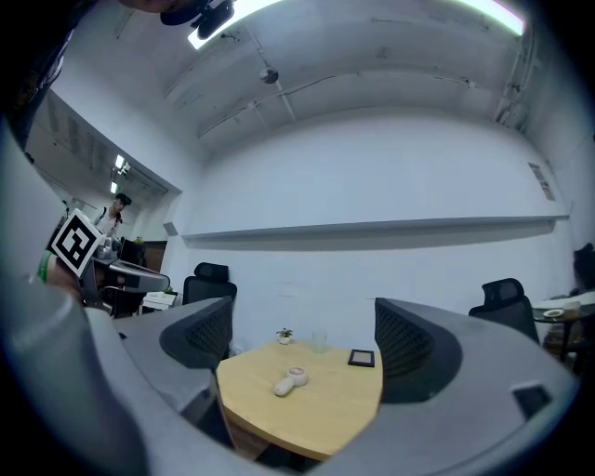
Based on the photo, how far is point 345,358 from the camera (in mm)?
491

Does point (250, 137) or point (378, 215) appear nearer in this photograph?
point (378, 215)

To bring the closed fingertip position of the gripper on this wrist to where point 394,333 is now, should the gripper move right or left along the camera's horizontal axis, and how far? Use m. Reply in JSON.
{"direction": "right", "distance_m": 0.059}

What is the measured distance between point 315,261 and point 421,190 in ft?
3.07

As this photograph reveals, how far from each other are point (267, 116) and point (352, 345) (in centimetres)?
271.8

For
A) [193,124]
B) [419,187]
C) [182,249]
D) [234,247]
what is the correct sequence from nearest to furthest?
[419,187], [234,247], [182,249], [193,124]

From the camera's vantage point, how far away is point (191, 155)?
1.85m

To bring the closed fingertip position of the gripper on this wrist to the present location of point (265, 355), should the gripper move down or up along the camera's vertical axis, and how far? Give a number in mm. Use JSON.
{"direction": "down", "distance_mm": 467}

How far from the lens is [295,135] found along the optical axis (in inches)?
58.43

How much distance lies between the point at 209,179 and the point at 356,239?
7.083ft

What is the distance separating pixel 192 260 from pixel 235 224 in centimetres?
95.3

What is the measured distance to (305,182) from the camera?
3.748 ft

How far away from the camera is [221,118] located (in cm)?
168.7

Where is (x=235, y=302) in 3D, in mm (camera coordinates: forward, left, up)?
(1147, 588, -629)

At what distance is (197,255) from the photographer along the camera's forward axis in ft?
5.09

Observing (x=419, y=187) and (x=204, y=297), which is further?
(x=204, y=297)

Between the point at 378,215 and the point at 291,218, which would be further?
the point at 291,218

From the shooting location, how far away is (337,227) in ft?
3.16

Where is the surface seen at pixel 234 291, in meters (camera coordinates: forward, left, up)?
(1.164, 0.595, -0.525)

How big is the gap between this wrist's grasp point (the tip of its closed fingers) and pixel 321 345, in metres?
0.66

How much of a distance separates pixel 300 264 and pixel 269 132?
6.208 feet

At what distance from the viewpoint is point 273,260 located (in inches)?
45.23

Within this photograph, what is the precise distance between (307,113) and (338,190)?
1.43 m

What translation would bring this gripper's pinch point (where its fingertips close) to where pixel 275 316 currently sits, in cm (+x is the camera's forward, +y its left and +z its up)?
(88.2, 18.0, -58.7)

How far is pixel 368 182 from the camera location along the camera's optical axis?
0.94 m

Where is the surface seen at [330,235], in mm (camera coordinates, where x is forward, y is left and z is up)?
(1050, -233, -11)

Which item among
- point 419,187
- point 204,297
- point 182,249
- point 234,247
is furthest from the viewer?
point 182,249
